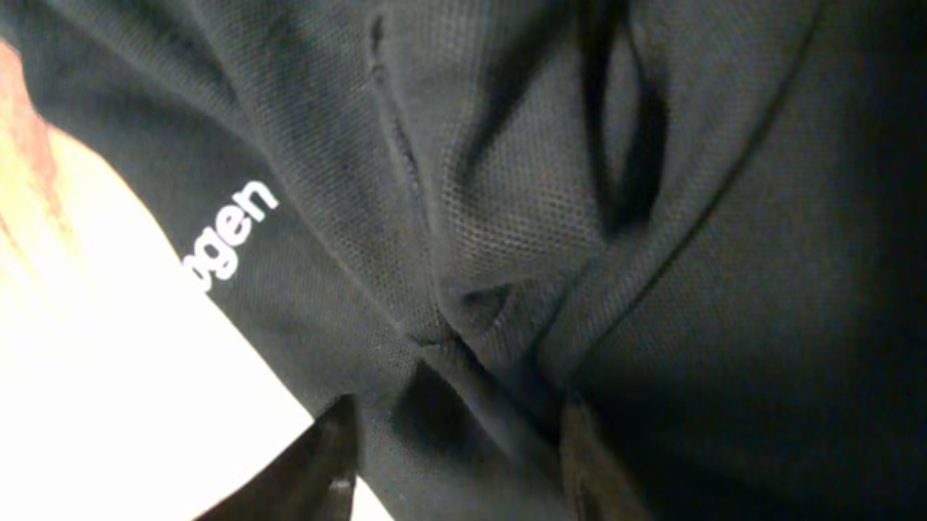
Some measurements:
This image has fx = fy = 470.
Can you tell me the distance from the gripper's fingers to the black fabric at (594, 194), in inches? Round it. Format: JSON
=> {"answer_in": 2}
